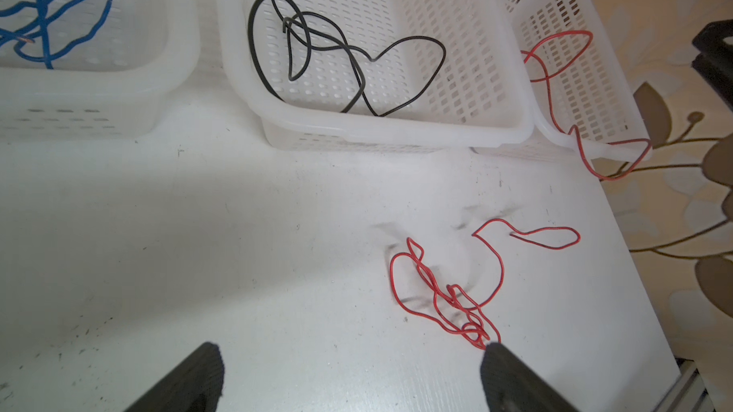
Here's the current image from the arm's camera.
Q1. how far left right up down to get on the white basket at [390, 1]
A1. right by 0.056 metres and up by 0.155 metres

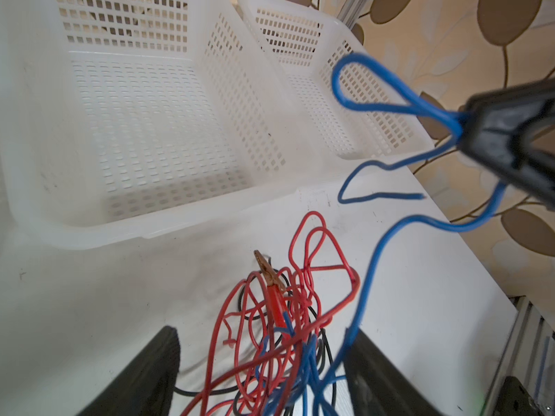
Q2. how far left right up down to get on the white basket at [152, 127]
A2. left by 0.145 metres and up by 0.037 metres

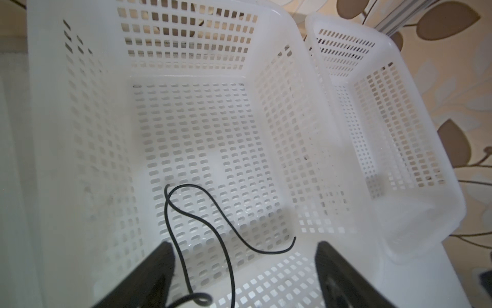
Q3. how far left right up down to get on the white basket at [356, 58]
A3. right by 0.247 metres and up by 0.094 metres

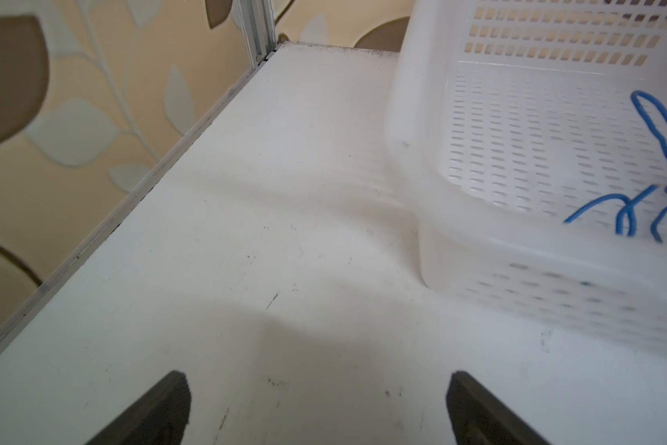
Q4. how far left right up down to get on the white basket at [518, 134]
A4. right by 0.179 metres and up by 0.059 metres

